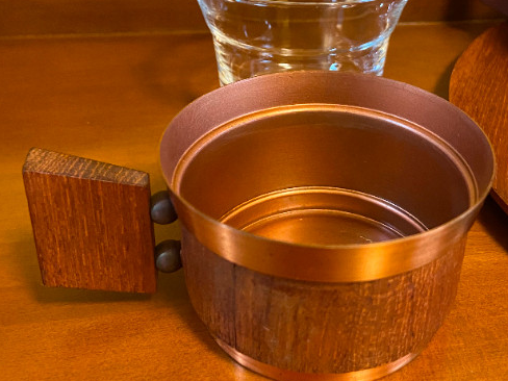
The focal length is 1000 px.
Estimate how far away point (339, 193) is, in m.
0.297
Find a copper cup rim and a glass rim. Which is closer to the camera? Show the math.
Copper cup rim: pixel (328, 255), depth ≈ 22.2 cm
Glass rim: pixel (301, 2), depth ≈ 36.0 cm
Depths: 22.2 < 36.0
Answer: copper cup rim
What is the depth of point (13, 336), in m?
0.259
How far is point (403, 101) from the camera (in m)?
0.282
